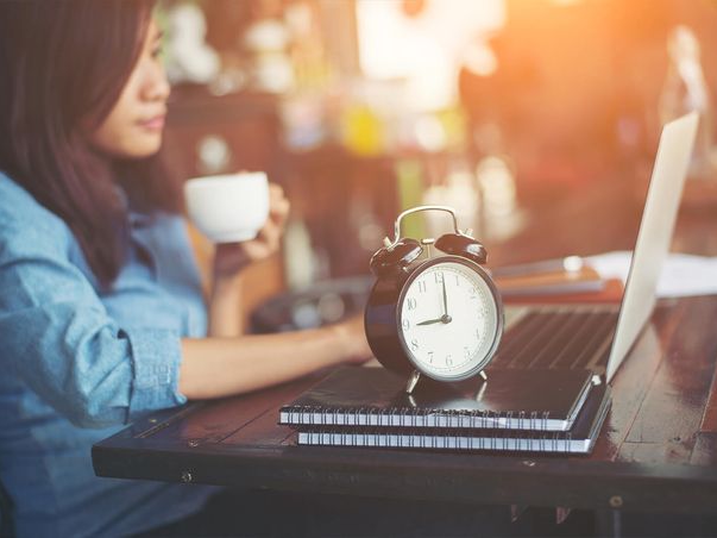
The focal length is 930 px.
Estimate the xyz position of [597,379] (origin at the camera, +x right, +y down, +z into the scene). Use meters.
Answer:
(0.24, 0.11, 0.93)

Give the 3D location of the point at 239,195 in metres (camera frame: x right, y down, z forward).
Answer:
(-0.16, -0.10, 1.25)

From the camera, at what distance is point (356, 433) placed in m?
0.83

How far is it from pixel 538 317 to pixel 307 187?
3543 mm

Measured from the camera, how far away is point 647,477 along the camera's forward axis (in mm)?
716

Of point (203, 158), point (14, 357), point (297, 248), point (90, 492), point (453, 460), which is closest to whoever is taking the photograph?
point (453, 460)

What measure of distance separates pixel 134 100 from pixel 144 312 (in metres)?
0.30

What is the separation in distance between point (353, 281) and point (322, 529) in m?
1.27

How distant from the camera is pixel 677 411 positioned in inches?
34.8

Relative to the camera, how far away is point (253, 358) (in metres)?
1.08

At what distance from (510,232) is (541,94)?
2.95 feet

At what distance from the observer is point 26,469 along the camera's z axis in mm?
1200

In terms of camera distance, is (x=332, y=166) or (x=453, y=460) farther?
(x=332, y=166)

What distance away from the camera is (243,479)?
2.76 ft

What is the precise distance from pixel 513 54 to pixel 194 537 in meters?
4.38

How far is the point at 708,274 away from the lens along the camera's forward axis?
156 cm

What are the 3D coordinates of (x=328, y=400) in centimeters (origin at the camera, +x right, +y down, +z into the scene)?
(-3, 12, 86)

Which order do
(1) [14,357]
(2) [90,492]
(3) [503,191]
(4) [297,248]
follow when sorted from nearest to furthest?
(1) [14,357], (2) [90,492], (4) [297,248], (3) [503,191]

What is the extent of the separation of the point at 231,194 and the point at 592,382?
556mm

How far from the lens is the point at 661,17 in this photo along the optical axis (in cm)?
361

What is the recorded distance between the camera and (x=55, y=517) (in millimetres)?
1186

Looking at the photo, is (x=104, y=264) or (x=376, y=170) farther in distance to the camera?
(x=376, y=170)
